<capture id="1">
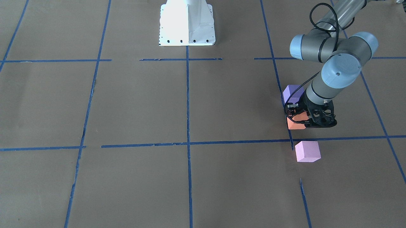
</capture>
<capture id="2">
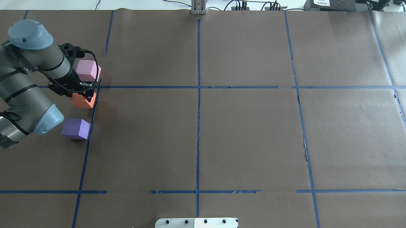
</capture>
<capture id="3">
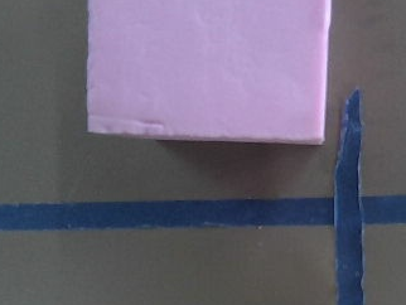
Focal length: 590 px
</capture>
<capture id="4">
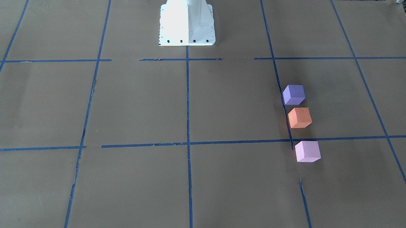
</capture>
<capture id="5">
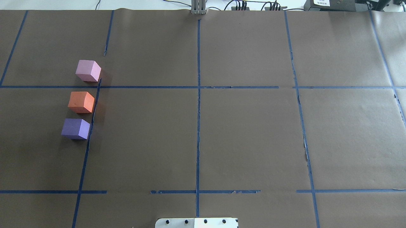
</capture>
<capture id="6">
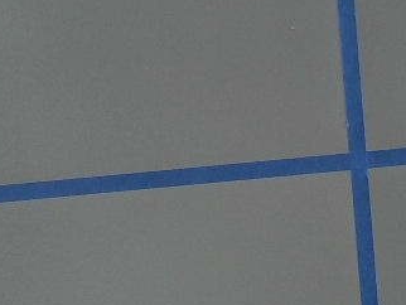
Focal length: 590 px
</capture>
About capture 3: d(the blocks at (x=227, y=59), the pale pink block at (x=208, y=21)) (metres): 0.010
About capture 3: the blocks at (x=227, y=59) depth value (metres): 0.147
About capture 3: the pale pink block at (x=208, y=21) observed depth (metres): 0.148
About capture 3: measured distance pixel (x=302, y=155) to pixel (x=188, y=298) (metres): 0.065
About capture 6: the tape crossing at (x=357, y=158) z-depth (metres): 0.329
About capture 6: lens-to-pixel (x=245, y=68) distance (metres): 0.338
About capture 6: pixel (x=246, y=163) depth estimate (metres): 0.336
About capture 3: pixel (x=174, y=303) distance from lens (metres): 0.206
